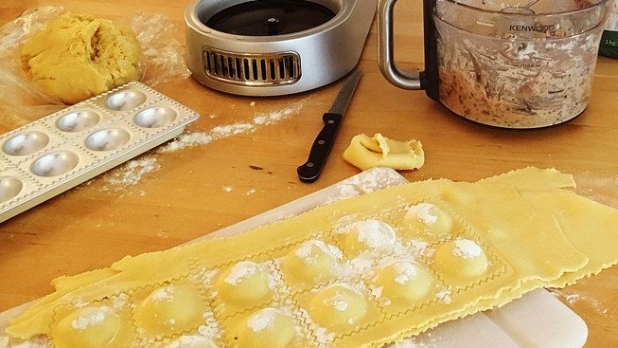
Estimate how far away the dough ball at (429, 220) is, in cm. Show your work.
Endpoints: (404, 212), (453, 227)
Actual span ≈ 4.3 cm
Apparent span = sqrt((453 - 404)^2 + (227 - 212)^2) = 51 px
Focal length ≈ 730 px
Distance from the camera = focal length * actual span / apparent span = 730 * 4.3 / 51 = 61.5 cm
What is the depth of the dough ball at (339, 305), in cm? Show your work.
Endpoints: (307, 307), (371, 307)
Actual span ≈ 4.6 cm
Apparent span = 371 - 307 = 64 px
Distance from the camera = focal length * actual span / apparent span = 730 * 4.6 / 64 = 52.5 cm
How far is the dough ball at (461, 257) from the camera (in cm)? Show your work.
Endpoints: (432, 262), (490, 262)
Actual span ≈ 4.5 cm
Apparent span = 490 - 432 = 58 px
Distance from the camera = focal length * actual span / apparent span = 730 * 4.5 / 58 = 56.6 cm
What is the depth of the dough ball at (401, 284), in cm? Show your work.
Endpoints: (374, 281), (435, 281)
Actual span ≈ 4.6 cm
Apparent span = 435 - 374 = 61 px
Distance from the camera = focal length * actual span / apparent span = 730 * 4.6 / 61 = 55.0 cm
